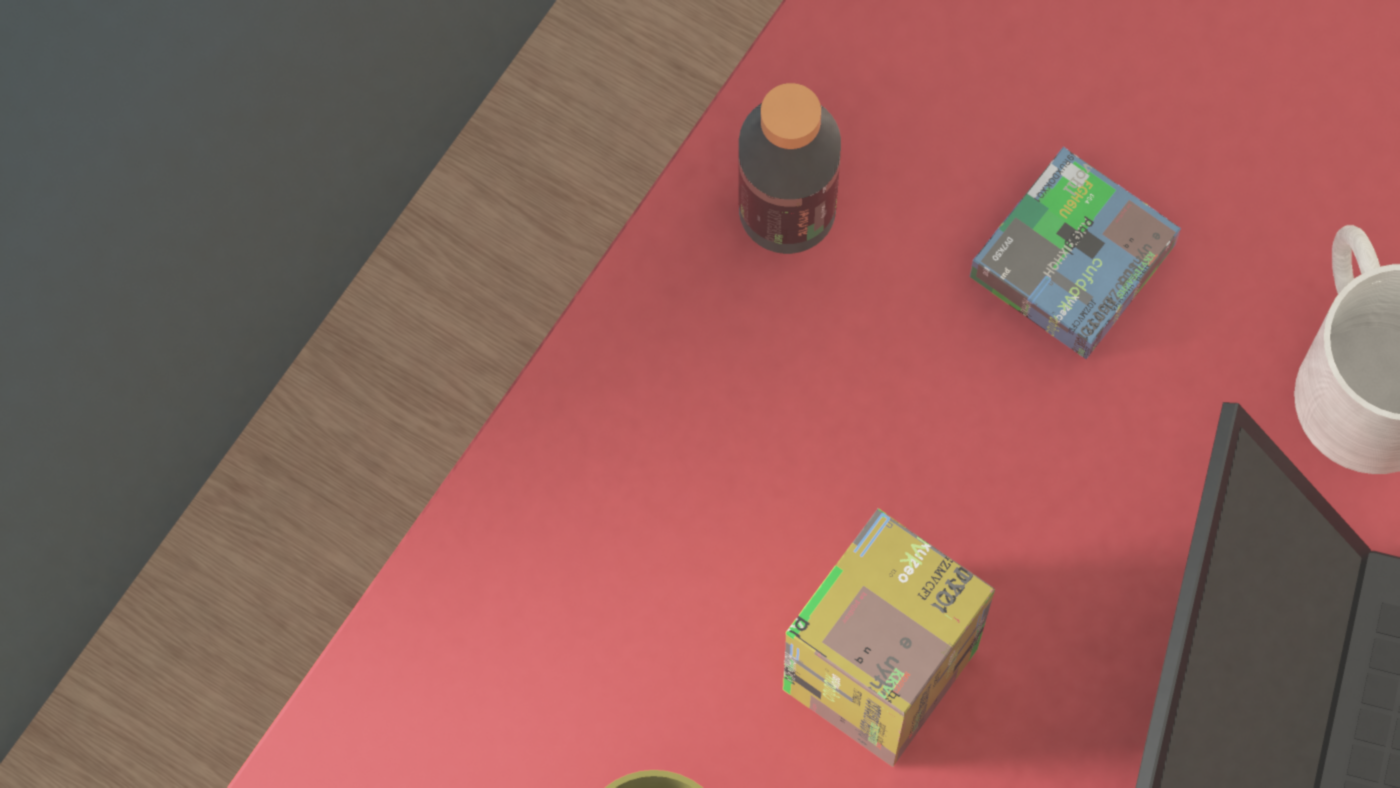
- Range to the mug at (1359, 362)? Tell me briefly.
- Around 5.6 ft.
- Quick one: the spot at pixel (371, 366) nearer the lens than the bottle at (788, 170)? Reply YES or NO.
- NO
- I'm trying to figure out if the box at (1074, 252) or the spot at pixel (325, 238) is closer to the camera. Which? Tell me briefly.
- The box at (1074, 252), it seems.
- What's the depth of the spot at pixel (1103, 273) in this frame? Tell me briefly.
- Estimated at 5.6 ft.
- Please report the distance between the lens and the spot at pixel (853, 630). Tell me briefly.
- Estimated at 5.1 ft.
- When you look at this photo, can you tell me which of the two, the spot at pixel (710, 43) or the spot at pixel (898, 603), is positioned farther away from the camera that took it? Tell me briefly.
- The spot at pixel (710, 43) is further.
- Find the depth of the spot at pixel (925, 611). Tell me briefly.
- 5.1 ft, roughly.
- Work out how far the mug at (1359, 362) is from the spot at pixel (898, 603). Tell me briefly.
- Just about 1.1 ft.
